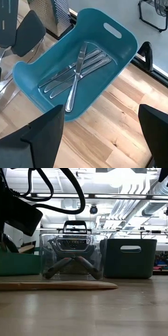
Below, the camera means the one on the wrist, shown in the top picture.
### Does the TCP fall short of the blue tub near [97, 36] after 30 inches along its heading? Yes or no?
no

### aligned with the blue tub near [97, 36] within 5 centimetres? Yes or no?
yes

